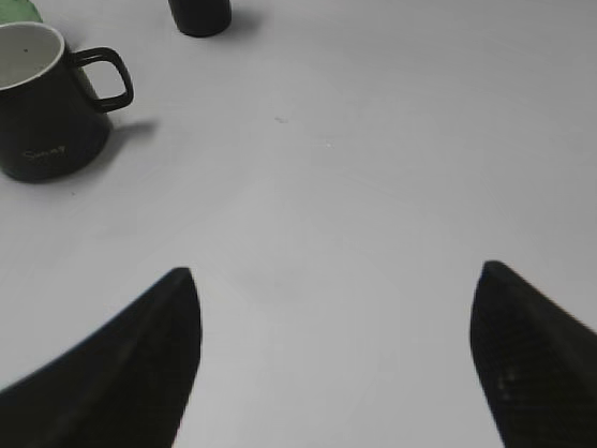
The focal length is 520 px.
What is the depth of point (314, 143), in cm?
43.9
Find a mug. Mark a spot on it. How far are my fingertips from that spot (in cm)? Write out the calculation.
Where the fingertips would meet: at (340, 308), depth ≈ 12.1 cm
Mug: at (43, 121), depth ≈ 36.6 cm
Forward = object depth − fingertip depth = 36.6 − 12.1 = 24.5 cm
Right of the fingertips ≈ -20.7 cm
Down from the fingertips ≈ -7.8 cm
Distance = √(forward² + right² + down²) = √(24.5² + (-20.7)² + (-7.8)²) = 33.0 cm
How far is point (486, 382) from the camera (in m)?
0.115
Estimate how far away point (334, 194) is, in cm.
40.4
